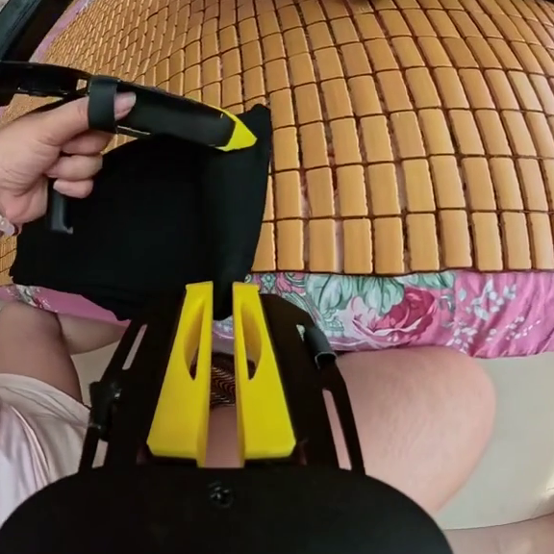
### Quick one: point (80, 182) nearer the lens than point (308, 71)?
A. No B. Yes
B

### nearer the camera? point (153, 114) or point (271, 74)
A. point (271, 74) B. point (153, 114)
B

### the depth at point (314, 82)?
A. 8.1 in B. 3.8 in
A

### Estimate the distance between the camera and point (29, 310).
A. 17.3 in B. 9.2 in
A

### How far does the camera sit from point (205, 57)?
A. 14.2 in B. 9.7 in
B

### Can you measure point (308, 71) to point (153, 114)?
A. 6.1 in B. 3.5 in
A

